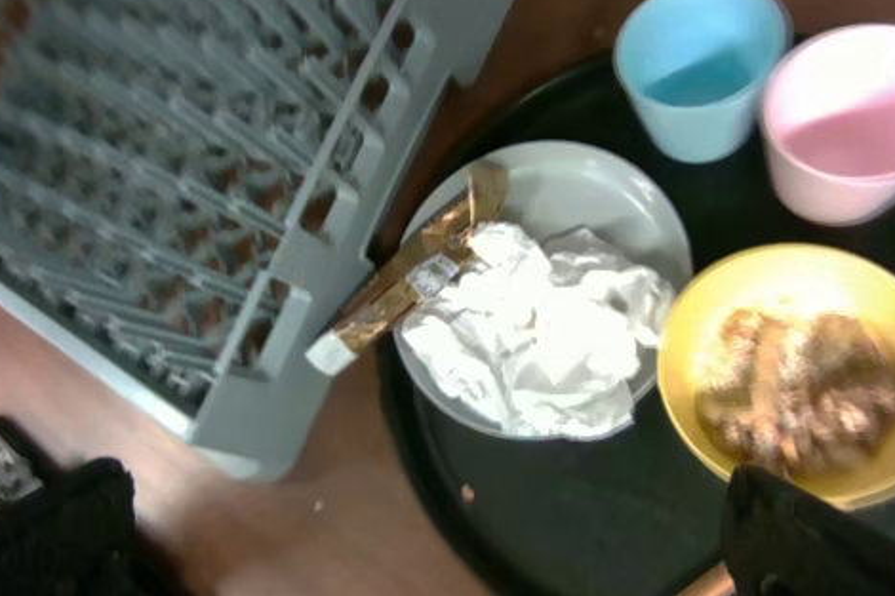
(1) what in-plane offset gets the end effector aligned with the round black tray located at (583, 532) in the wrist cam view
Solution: 88 millimeters to the right; 206 millimeters down
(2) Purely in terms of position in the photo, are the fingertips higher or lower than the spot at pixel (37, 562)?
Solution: higher
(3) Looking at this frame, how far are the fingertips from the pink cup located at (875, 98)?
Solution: 308 millimeters
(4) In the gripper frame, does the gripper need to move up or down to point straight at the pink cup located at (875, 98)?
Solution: up
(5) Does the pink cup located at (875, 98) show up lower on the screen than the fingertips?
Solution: no
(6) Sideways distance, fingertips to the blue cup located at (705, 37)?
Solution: 152 millimeters to the right
